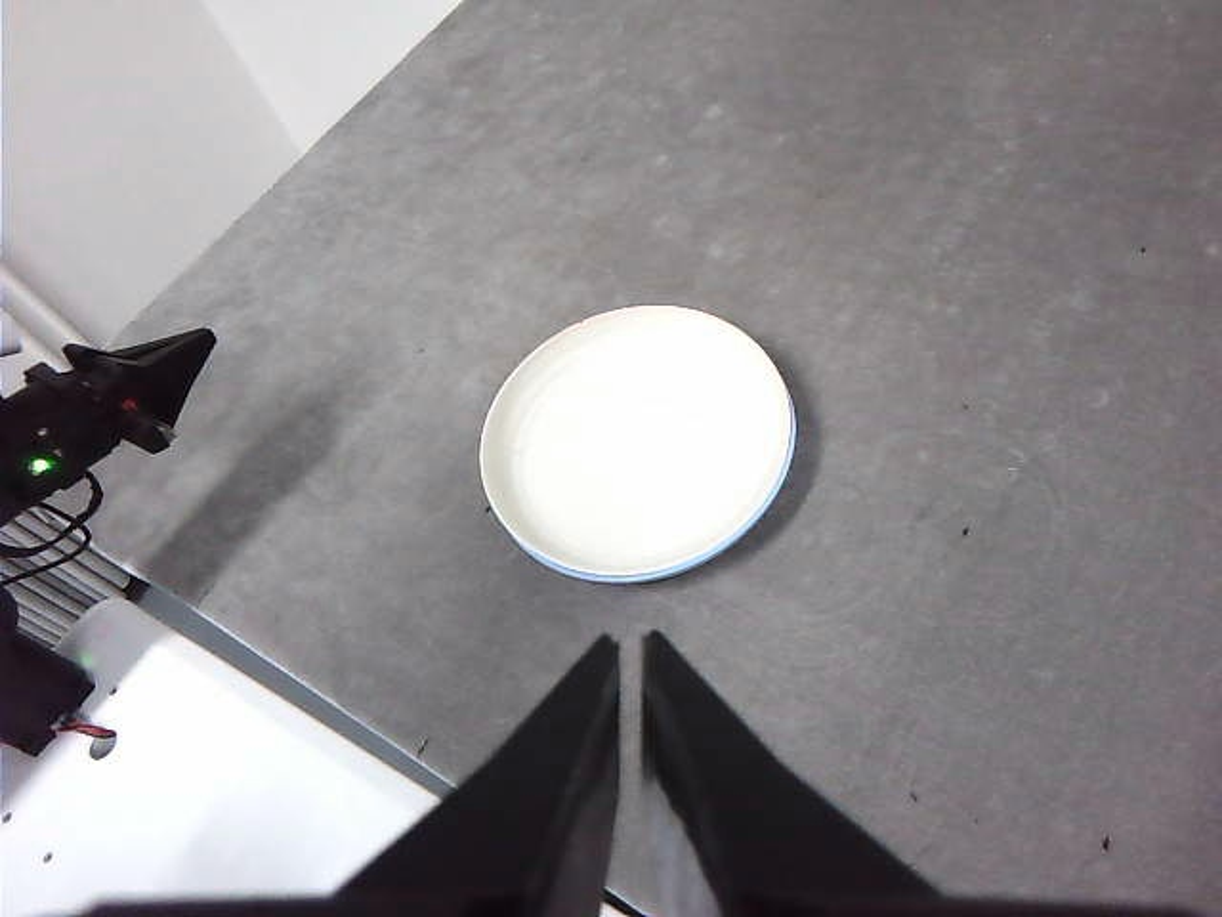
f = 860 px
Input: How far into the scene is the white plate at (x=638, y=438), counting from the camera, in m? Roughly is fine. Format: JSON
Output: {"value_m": 0.56}
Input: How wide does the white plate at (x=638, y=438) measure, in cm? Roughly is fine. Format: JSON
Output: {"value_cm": 20}
